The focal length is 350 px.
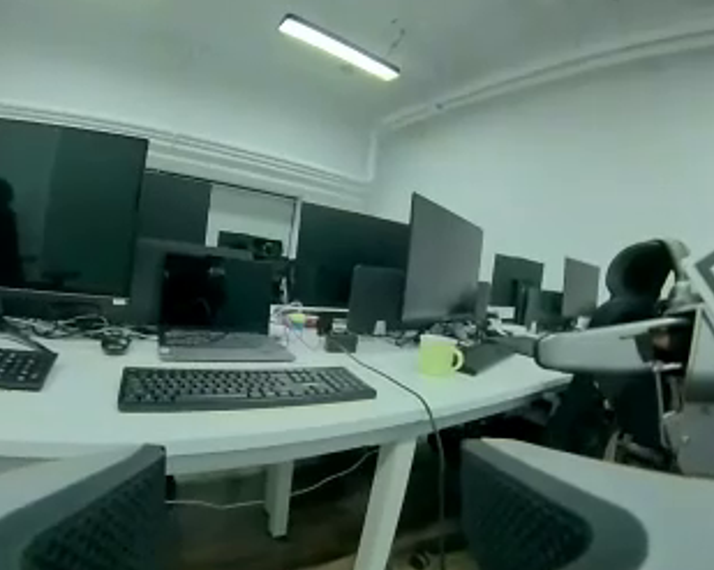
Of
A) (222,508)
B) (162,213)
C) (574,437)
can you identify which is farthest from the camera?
(222,508)

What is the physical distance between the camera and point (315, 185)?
14.199 feet

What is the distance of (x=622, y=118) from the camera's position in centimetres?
251.5

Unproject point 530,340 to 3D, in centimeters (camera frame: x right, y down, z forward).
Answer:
(78.9, 25.1, 151.3)

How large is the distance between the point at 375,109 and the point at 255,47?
6.044 feet

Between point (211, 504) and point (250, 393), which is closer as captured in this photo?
point (250, 393)

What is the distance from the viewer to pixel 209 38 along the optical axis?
309.7 cm

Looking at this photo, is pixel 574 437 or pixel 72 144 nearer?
pixel 72 144

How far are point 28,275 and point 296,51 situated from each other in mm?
3982

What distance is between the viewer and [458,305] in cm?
128.3

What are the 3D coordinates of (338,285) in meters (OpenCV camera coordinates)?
(-0.074, 0.000, 1.396)

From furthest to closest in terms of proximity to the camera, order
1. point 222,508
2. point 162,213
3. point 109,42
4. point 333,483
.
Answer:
point 109,42
point 333,483
point 222,508
point 162,213

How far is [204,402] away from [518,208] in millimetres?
3395

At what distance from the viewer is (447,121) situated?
4012mm

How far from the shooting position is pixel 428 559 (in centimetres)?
109.5

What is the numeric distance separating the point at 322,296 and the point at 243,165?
2962 millimetres

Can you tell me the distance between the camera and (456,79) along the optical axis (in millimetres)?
3793

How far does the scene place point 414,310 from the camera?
0.997 m

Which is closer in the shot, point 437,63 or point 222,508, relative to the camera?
point 222,508

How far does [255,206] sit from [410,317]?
378.0 centimetres

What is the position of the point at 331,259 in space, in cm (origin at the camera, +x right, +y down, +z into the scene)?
(-10.0, -10.1, 137.0)

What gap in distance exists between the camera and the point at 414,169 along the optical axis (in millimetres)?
4258

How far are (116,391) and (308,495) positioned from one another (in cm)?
121.5
